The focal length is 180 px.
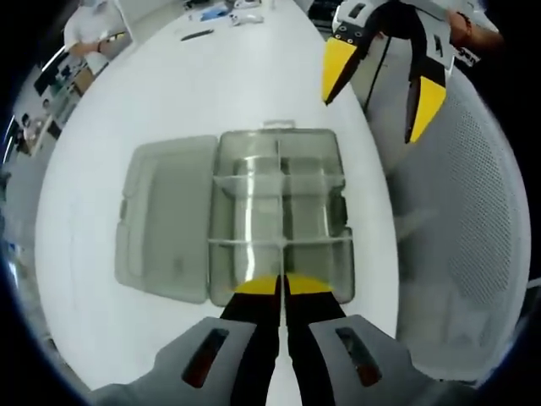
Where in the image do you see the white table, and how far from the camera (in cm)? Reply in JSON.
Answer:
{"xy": [211, 84], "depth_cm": 26.4}

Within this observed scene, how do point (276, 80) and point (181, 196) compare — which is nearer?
point (181, 196)

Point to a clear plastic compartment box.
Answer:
(317,199)

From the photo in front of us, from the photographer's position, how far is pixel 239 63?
0.29 metres

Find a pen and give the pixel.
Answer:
(196, 35)

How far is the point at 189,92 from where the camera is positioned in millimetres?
259

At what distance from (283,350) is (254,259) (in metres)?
0.11

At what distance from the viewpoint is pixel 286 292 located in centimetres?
9.0

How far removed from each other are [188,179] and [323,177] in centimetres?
13.0

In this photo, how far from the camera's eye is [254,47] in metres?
0.31

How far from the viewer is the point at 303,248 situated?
17.9 cm

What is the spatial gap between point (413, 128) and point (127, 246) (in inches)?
10.95

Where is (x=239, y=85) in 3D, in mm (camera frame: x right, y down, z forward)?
(-66, -192, 259)

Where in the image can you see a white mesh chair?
[473,211]

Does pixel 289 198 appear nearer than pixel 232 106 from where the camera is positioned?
Yes

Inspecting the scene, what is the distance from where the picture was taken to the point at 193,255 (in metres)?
0.14

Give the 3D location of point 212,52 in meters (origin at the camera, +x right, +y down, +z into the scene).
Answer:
(-0.162, -0.354, 0.313)

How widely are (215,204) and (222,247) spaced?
1.61 inches

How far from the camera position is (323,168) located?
19.6cm

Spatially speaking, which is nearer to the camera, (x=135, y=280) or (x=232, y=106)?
(x=135, y=280)

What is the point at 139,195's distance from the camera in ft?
0.53
